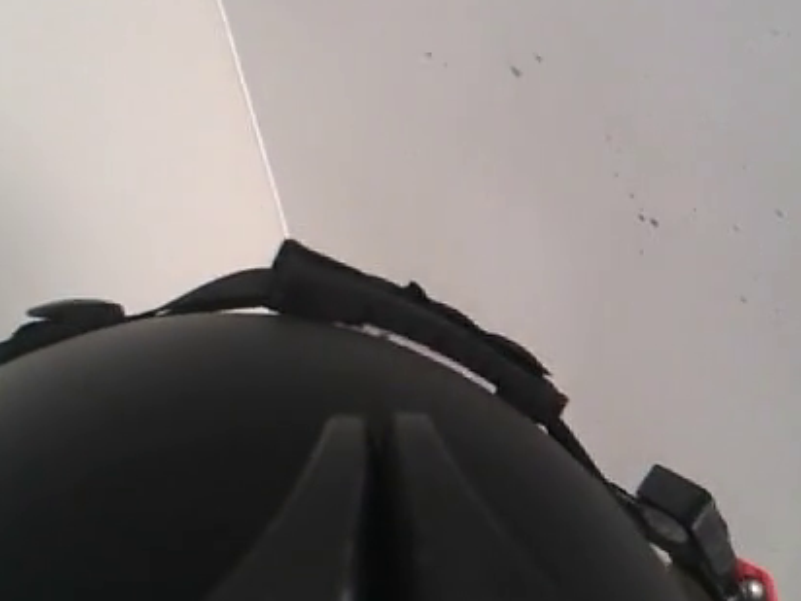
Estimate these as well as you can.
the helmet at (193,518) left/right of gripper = left
